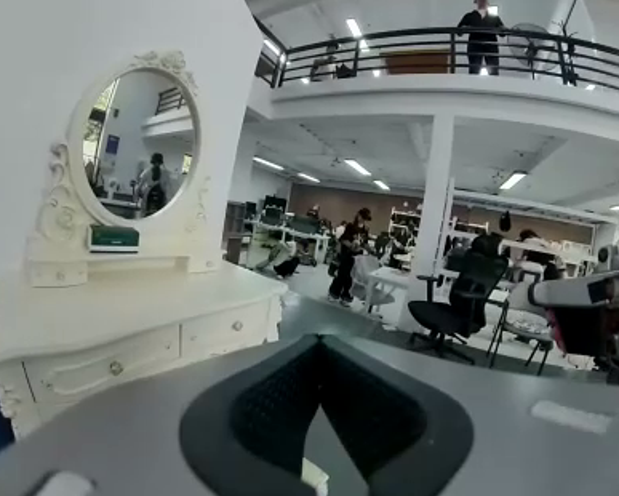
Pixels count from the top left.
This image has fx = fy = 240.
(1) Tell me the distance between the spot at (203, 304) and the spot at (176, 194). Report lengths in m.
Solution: Roughly 0.52 meters in a straight line.
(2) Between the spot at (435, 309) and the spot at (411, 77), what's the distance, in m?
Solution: Around 2.40 meters.
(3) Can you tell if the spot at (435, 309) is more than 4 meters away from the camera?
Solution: no
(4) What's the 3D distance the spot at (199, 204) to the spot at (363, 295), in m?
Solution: That's roughly 2.56 meters.
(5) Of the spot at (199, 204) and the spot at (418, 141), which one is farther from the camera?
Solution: My answer is the spot at (418, 141).
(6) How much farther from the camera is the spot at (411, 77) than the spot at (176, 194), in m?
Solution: It's 1.21 meters farther away.
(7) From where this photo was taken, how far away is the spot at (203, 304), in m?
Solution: I'd estimate 0.69 meters.
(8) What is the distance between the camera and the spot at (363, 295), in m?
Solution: Maybe 3.12 meters.
